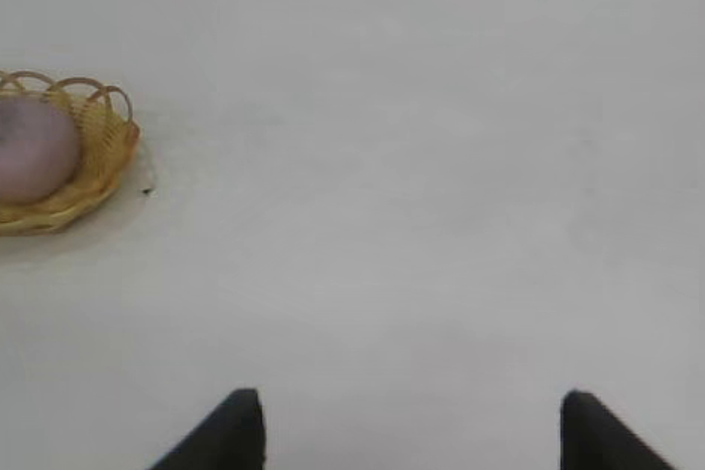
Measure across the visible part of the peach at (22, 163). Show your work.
Physical span ≈ 6.5 cm
Opposite edges: (22, 95), (22, 202)
Span in the image = 202 − 95 = 107 px
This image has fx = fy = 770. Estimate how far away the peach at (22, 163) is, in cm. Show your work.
Depth = focal length × physical span / span in the image = 770 × 6.5 / 107 = 46.8 cm
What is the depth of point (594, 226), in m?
0.455
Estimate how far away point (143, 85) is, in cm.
55.0
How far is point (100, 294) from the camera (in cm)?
42.9
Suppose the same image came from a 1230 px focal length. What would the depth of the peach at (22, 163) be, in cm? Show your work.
Depth = focal length × physical span / span in the image = 1230 × 6.5 / 107 = 74.7 cm
